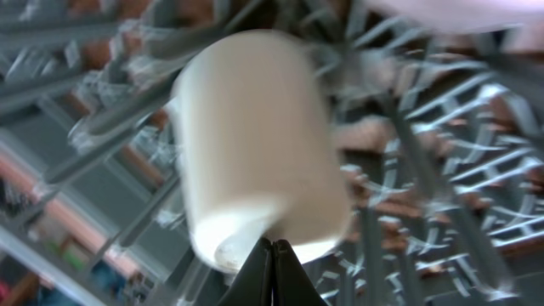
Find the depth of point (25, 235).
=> 17.4 centimetres
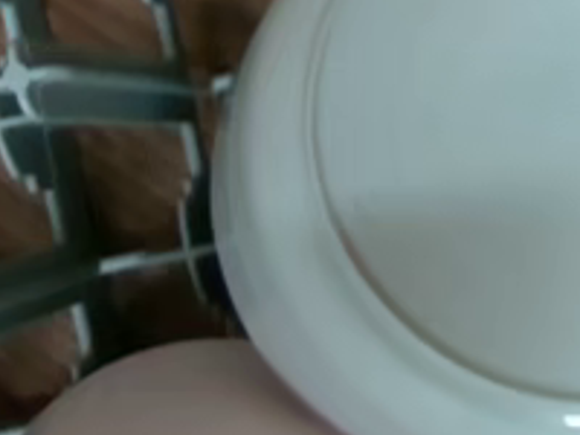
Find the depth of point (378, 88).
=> 13.4 centimetres
